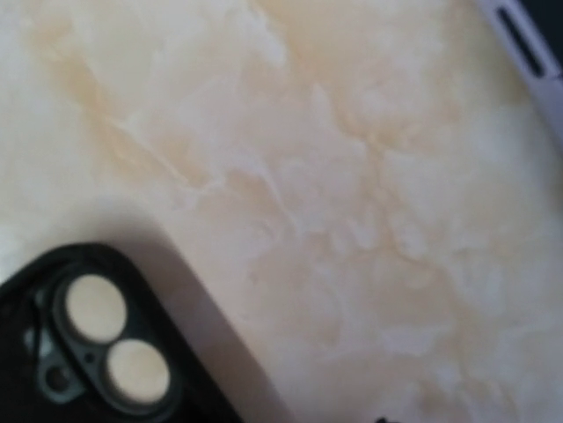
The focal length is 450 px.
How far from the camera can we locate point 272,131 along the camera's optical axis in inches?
4.01

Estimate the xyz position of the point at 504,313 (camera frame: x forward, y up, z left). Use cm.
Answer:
(10.2, -2.5, -5.6)

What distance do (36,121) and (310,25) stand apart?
2.78 inches

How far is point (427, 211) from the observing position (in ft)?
0.34

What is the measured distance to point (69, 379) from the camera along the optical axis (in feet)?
0.32

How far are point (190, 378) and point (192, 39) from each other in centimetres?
7.9

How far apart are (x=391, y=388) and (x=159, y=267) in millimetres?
62

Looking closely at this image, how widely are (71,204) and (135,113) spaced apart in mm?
26

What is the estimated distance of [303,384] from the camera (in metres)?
0.10

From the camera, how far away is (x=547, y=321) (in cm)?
10.2

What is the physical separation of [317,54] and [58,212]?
72 mm

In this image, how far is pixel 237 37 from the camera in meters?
0.10

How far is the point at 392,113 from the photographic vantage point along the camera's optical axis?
102 mm

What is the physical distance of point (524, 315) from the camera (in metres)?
0.10

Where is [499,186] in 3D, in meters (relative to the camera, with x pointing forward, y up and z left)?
(0.102, 0.006, -0.054)

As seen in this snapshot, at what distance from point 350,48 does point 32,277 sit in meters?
0.09

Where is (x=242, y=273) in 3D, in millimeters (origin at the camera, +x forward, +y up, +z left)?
(101, -14, 8)

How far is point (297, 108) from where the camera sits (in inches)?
4.02
